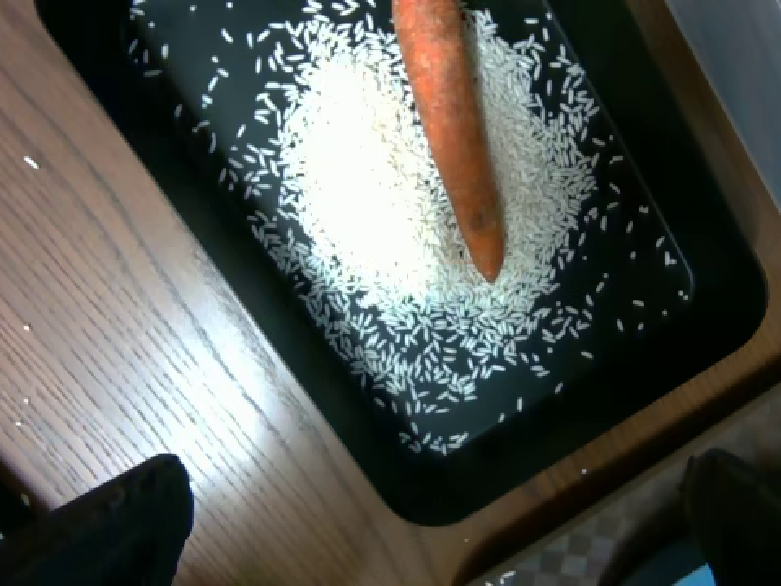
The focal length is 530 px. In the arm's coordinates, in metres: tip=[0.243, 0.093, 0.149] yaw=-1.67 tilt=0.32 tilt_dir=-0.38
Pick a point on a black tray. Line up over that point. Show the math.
Black tray: pixel (440, 487)
Going straight down, the gripper lands at: (402, 317)
Error right in the picture ≈ 0.017 m
Error up in the picture ≈ -0.081 m
Picture right, in the arm's axes = (cos(yaw), sin(yaw)) = (cos(-1.67), sin(-1.67)) = (-0.099, -0.995)
Picture up, in the arm's axes = (-sin(yaw), cos(yaw)) = (0.995, -0.099)
Move = error right × picture right + error up × picture up = 0.017 × (-0.099, -0.995) + (-0.081) × (0.995, -0.099) = (-0.082, -0.009) m
Goal = tip + move = (0.243, 0.093) + (-0.082, -0.009) = (0.161, 0.084) m
Length of the move = √((-0.082)² + (-0.009)²) = 0.082 m
Lined up to begin with (within 0.02 m)? 0.082 ≥ 0.02, so no
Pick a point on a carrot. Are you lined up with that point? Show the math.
Carrot: pixel (451, 96)
Going straight down, the gripper lands at: (402, 317)
Error right in the picture ≈ 0.019 m
Error up in the picture ≈ 0.095 m
Picture right, in the arm's axes = (cos(yaw), sin(yaw)) = (cos(-1.67), sin(-1.67)) = (-0.099, -0.995)
Picture up, in the arm's axes = (-sin(yaw), cos(yaw)) = (0.995, -0.099)
Move = error right × picture right + error up × picture up = 0.019 × (-0.099, -0.995) + 0.095 × (0.995, -0.099) = (0.093, -0.028) m
Goal = tip + move = (0.243, 0.093) + (0.093, -0.028) = (0.336, 0.065) m
Length of the move = √(0.093² + (-0.028)²) = 0.097 m
Lined up (within 0.02 m)? 0.097 ≥ 0.02, so no
